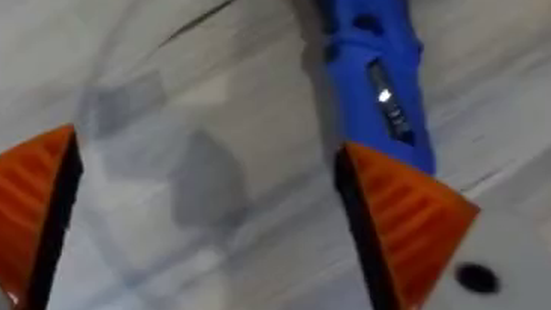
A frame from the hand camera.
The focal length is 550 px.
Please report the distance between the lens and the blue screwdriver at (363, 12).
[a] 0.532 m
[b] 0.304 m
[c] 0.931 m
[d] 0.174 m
b
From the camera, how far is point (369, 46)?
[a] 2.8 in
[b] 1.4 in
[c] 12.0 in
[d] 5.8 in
c
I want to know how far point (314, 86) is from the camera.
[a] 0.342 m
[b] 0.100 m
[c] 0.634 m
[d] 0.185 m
a
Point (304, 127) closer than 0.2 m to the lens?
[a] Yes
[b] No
b
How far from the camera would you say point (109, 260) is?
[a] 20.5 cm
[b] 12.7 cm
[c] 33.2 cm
c
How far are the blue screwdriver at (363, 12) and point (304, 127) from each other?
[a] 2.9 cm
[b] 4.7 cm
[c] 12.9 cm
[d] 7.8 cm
d
